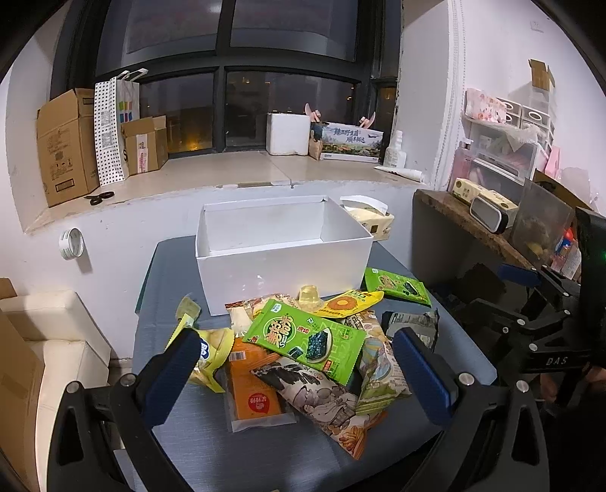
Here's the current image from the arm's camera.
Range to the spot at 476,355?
Roughly 31.1 centimeters from the viewpoint.
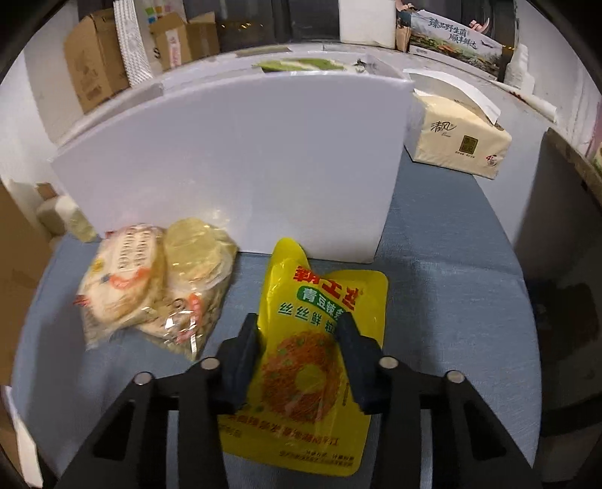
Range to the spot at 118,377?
Roughly 11.3 centimeters from the viewpoint.
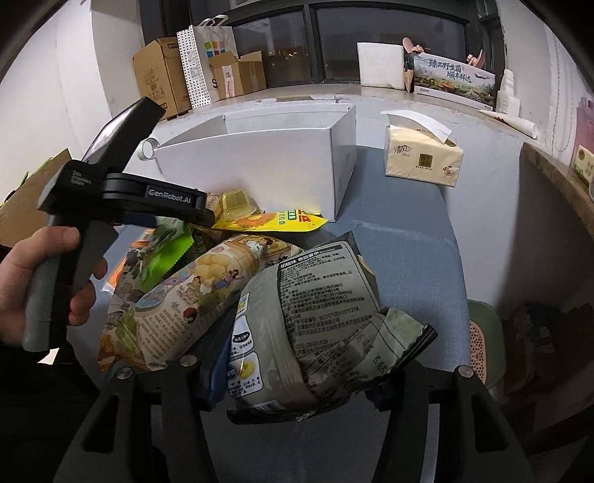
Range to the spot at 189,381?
Roughly 6.6 centimeters from the viewpoint.
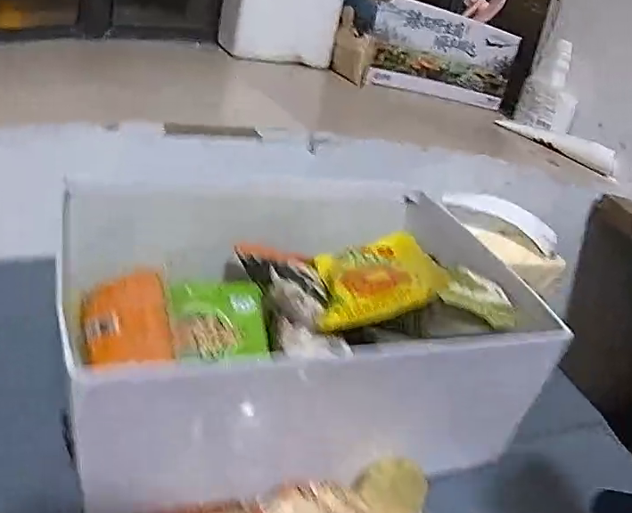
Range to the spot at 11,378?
Roughly 32.5 centimeters from the viewpoint.
